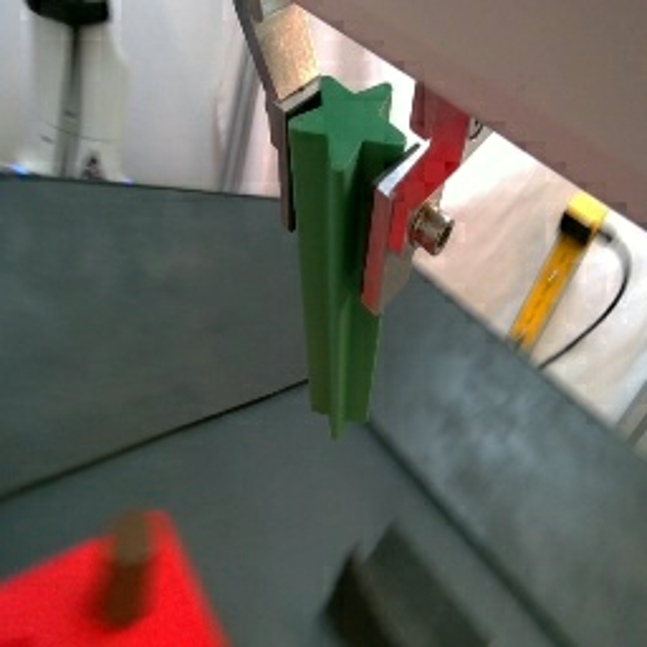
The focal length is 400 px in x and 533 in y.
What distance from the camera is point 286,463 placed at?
0.476m

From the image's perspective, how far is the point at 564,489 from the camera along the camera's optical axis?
0.491m

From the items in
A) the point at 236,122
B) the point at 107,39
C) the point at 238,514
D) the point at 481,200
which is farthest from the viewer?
the point at 236,122

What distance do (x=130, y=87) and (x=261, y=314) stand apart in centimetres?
60.8

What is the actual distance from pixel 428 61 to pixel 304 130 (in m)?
0.055

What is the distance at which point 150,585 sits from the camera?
10.02 inches

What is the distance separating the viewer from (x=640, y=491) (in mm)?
473

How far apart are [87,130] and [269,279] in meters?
0.276

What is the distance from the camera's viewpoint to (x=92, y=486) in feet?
1.195

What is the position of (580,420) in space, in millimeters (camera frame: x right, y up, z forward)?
(349, -94, 517)

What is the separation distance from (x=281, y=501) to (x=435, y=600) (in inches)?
6.82

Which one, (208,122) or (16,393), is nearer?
(16,393)

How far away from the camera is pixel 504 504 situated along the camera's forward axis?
1.638 ft

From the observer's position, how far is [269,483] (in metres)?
0.445

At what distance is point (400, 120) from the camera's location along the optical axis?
29.26 inches

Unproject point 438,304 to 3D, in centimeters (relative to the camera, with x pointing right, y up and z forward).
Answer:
(19.4, 2.6, 62.6)

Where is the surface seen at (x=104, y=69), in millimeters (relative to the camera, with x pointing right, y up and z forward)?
(-266, 243, 495)

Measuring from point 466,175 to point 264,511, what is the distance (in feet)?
1.718

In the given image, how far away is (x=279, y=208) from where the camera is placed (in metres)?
0.584

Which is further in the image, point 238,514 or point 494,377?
point 494,377

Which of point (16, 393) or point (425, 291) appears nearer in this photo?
point (16, 393)

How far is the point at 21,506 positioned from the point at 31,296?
136mm

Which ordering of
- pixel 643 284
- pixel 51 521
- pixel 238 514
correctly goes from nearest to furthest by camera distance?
pixel 51 521
pixel 238 514
pixel 643 284
